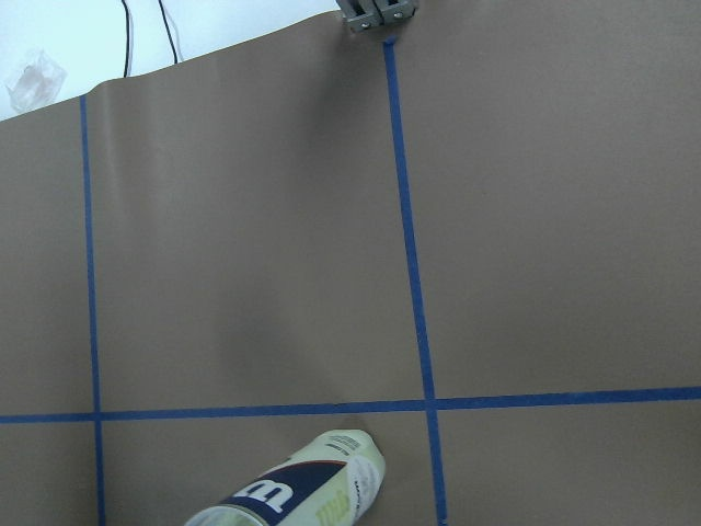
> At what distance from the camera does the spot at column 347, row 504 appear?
382 millimetres
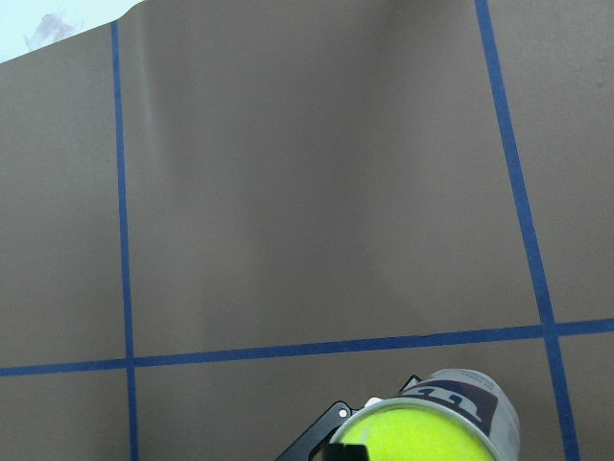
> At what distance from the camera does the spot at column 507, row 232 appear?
367 millimetres
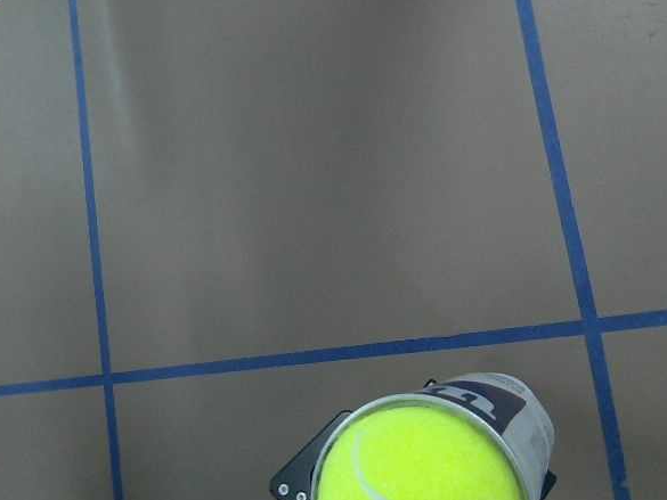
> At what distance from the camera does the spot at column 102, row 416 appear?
483 millimetres
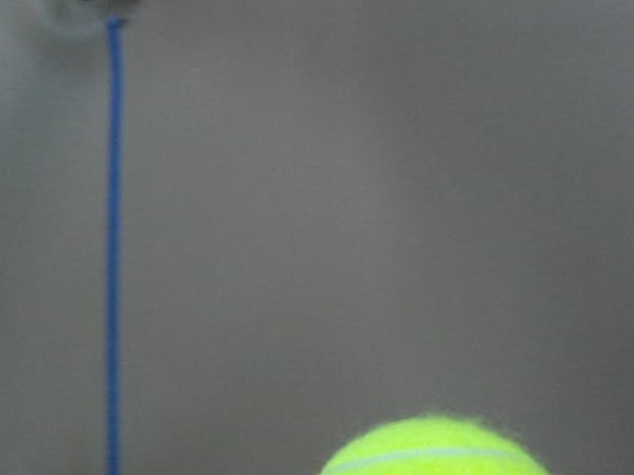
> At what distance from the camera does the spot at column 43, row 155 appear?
596 millimetres
